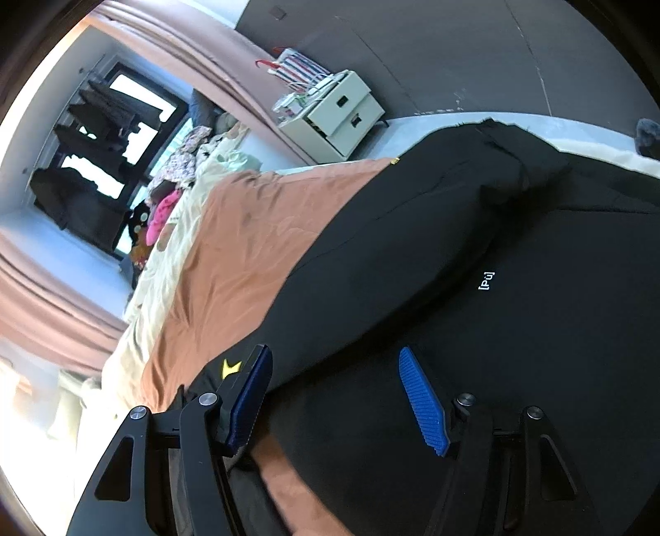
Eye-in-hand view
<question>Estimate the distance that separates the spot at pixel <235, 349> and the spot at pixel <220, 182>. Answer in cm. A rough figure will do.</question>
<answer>57 cm</answer>
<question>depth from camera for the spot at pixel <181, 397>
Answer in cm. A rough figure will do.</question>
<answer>47 cm</answer>
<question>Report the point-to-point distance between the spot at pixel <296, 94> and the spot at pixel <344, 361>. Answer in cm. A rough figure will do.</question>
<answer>125 cm</answer>
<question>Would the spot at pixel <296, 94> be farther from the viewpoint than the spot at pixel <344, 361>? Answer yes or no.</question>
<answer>Yes</answer>
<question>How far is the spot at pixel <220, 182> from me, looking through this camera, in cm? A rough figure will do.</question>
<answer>71 cm</answer>
